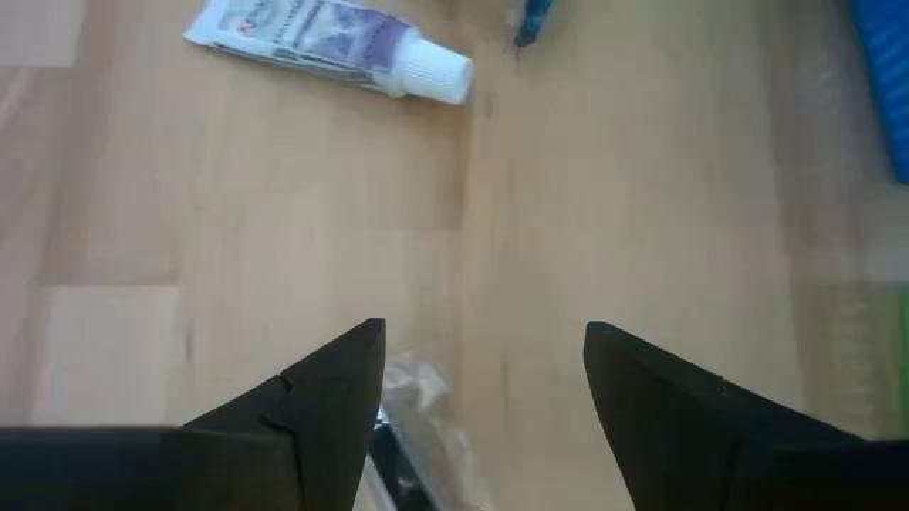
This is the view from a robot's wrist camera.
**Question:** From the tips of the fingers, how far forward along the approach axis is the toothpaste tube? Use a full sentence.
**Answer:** The forward offset of the toothpaste tube from the gripper's fingertips along the gripper's axis is 0.066 m.

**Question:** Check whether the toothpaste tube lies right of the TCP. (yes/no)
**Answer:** No

